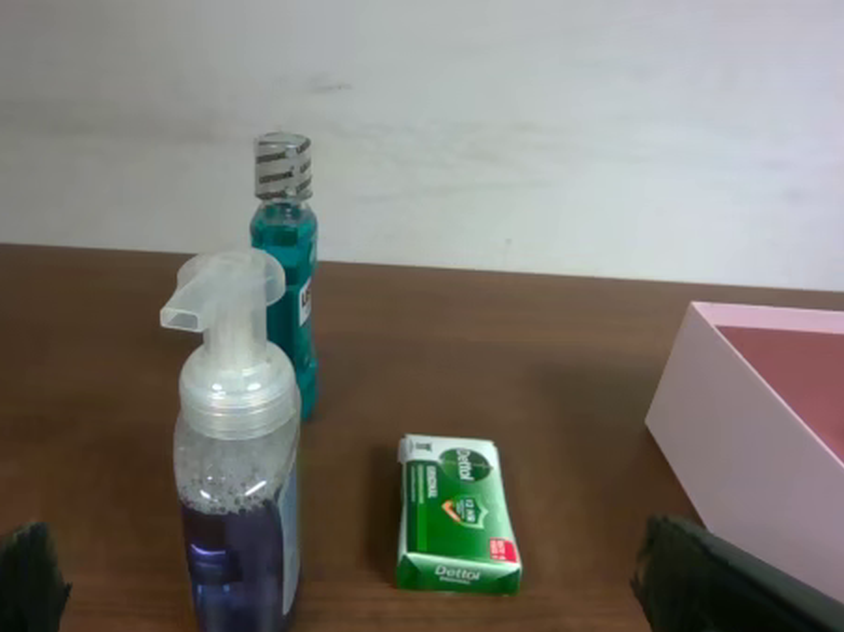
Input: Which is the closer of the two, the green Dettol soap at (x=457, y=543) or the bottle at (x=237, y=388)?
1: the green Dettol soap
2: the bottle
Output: 2
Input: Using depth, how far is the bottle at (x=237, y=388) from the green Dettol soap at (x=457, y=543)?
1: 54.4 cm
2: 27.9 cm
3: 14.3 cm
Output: 3
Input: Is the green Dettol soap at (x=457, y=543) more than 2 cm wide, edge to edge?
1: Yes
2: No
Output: 1
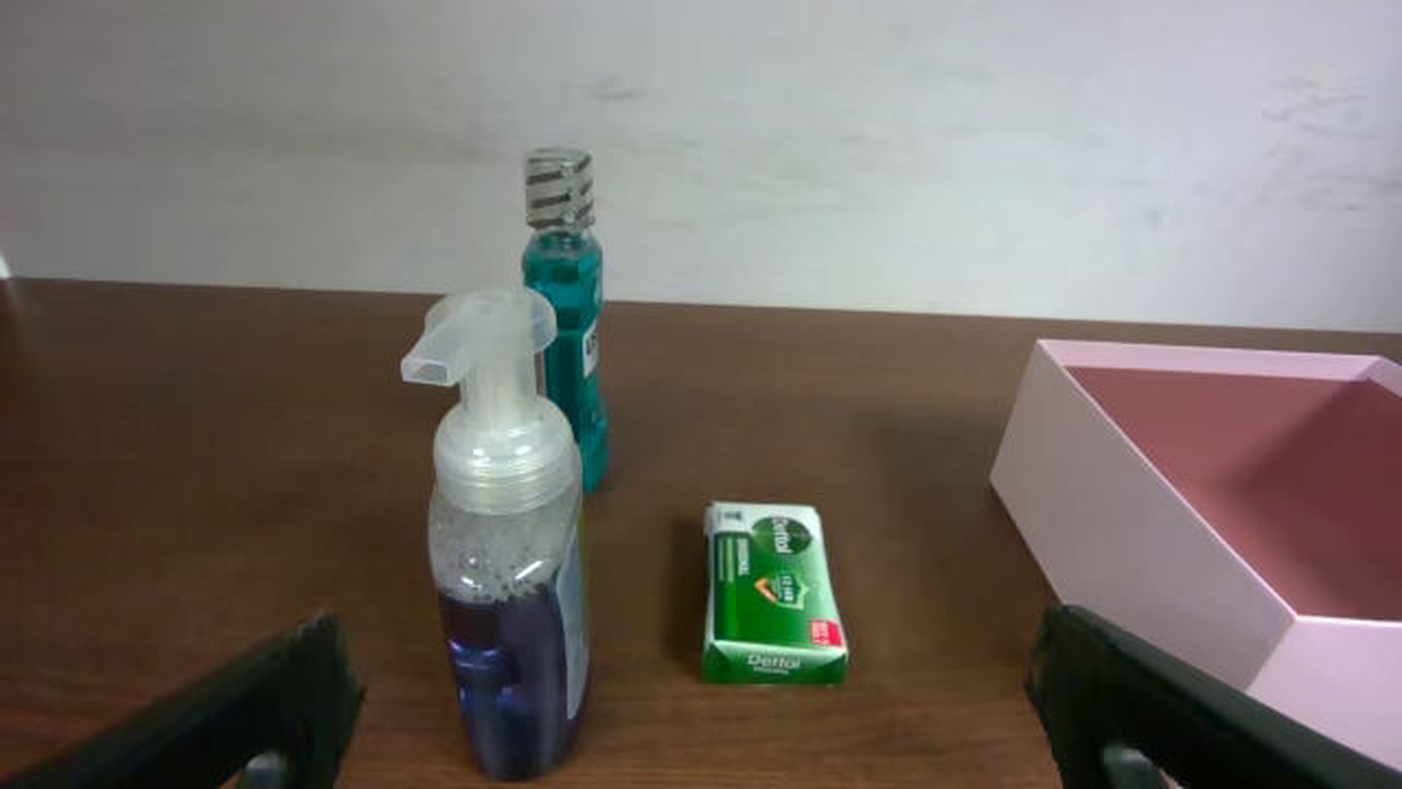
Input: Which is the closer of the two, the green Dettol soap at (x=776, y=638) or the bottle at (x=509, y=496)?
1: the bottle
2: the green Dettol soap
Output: 1
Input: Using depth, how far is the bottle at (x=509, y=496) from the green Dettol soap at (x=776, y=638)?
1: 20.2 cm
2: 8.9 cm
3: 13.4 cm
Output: 3
